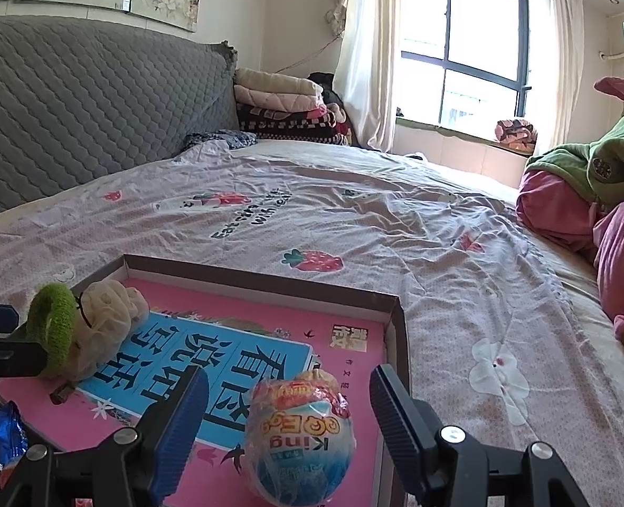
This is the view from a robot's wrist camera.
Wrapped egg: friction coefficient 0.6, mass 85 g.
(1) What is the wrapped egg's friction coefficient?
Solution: The wrapped egg's friction coefficient is 0.6.
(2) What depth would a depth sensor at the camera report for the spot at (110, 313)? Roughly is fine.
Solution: 8 inches
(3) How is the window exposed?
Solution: The window is overexposed, with bright daylight washing out most of the view outside.
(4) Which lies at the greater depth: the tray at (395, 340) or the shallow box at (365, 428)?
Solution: The tray
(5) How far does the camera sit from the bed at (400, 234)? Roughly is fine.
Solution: 21 inches
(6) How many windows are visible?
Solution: There is one window visible.
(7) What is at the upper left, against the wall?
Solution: A grey quilted headboard
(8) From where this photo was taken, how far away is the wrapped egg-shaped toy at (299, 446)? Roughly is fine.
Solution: 5 inches
